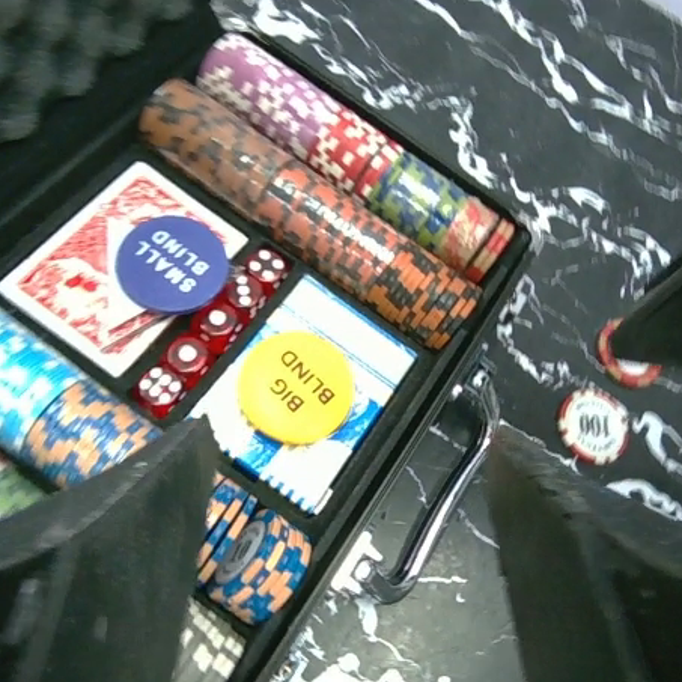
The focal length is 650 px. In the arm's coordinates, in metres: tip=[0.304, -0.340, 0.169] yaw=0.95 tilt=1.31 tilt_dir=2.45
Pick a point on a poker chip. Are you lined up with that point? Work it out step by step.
Poker chip: pixel (590, 414)
Going straight down, the gripper lands at: (273, 522)
Gap right in the image ≈ 0.171 m
Gap up in the image ≈ 0.069 m
Image right, in the arm's axes = (cos(yaw), sin(yaw)) = (cos(0.95), sin(0.95)) = (0.582, 0.813)
Image up, in the arm's axes = (-sin(yaw), cos(yaw)) = (-0.813, 0.582)
Move = gap right × image right + gap up × image up = 0.171 × (0.582, 0.813) + 0.069 × (-0.813, 0.582) = (0.043, 0.179) m
Goal = tip + move = (0.304, -0.340) + (0.043, 0.179) = (0.347, -0.161) m
Length of the move = √(0.043² + 0.179²) = 0.184 m
Lined up (within 0.02 m)? 0.184 ≥ 0.02, so no
